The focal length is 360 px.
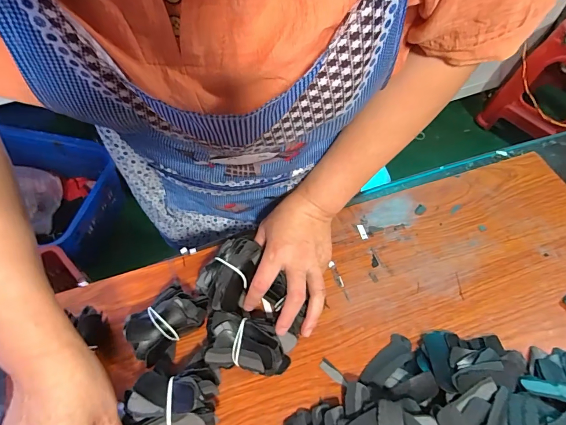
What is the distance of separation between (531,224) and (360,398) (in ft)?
1.212

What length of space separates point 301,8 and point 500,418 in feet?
1.409

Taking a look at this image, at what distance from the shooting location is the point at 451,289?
1.557 feet

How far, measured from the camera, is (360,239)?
0.511 meters

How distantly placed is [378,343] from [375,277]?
86 millimetres

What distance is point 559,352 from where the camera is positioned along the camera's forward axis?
432 mm

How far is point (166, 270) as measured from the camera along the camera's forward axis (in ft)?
1.573

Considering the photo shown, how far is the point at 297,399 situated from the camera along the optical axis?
40.6 centimetres

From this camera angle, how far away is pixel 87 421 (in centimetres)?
28.4

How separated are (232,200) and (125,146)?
153 millimetres

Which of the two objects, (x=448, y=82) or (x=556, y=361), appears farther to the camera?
(x=556, y=361)

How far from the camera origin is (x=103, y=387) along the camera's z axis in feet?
0.988

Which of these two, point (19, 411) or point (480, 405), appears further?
point (480, 405)

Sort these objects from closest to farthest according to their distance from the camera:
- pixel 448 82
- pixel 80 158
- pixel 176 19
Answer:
1. pixel 176 19
2. pixel 448 82
3. pixel 80 158

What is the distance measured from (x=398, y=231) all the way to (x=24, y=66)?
0.458 meters

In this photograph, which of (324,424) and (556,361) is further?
(556,361)

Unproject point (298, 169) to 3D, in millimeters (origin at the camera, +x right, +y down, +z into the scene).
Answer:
(19, -52, 433)

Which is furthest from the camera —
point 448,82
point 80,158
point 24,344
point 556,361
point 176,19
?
point 80,158

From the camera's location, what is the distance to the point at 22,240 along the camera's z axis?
29.6 centimetres

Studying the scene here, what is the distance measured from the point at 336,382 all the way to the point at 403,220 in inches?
9.73

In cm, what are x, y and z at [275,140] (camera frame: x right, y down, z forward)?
(-0.5, -5.2, 25.7)

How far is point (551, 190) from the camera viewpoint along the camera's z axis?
1.839 feet

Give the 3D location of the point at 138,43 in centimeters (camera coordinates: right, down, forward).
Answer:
(-8.3, -9.7, 20.4)
